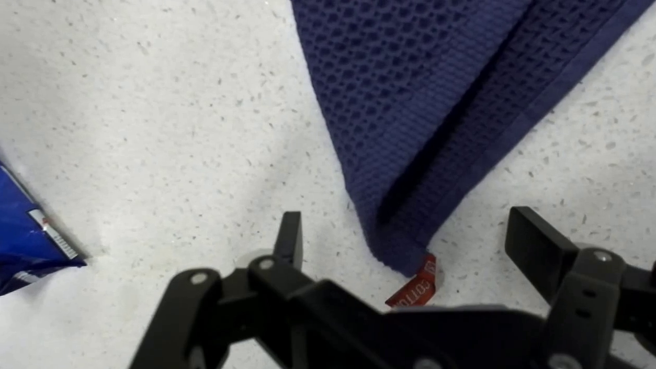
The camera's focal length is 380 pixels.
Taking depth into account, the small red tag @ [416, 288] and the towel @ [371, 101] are 9.7 cm apart.
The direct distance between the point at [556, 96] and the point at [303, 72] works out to 10.4 cm.
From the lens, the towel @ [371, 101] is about 15.0 cm away.
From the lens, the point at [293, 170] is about 19.3 cm away.
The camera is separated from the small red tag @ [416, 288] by 19.0 cm.
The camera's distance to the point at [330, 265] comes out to 20.8 cm.
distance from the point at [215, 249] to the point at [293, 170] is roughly 7.6 cm
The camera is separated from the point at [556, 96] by 14.4 cm.
